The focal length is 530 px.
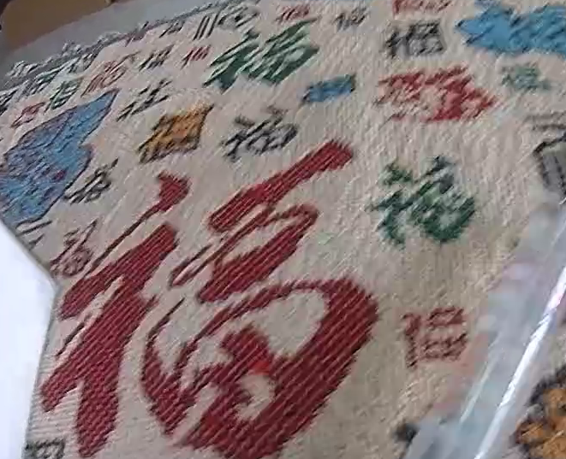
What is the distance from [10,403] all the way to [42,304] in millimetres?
41

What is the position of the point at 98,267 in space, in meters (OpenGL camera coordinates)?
(-0.073, -0.011, -0.199)

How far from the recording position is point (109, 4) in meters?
2.280

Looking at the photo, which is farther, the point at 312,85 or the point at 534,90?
the point at 312,85

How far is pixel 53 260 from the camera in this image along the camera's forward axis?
213mm

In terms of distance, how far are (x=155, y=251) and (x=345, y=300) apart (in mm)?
79

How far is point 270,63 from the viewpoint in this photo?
26.8cm

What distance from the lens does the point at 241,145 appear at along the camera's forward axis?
0.222 metres

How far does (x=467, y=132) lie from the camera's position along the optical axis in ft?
0.627

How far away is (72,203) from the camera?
0.236 metres

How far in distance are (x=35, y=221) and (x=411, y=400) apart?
0.646 ft

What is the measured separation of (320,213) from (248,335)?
0.050 meters

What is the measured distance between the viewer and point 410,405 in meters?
0.126

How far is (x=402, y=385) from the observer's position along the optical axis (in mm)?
130

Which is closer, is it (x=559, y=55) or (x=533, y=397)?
(x=533, y=397)

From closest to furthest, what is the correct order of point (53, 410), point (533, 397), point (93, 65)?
point (533, 397) < point (53, 410) < point (93, 65)

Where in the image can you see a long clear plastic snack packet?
(490, 408)

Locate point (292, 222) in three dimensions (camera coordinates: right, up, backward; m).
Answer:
(0.003, 0.002, -0.182)
